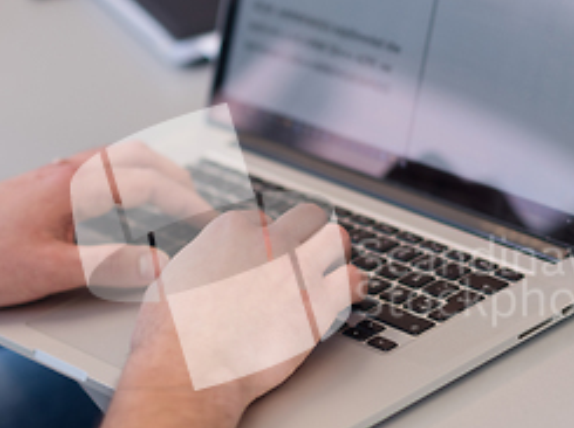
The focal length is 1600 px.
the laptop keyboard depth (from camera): 88 cm
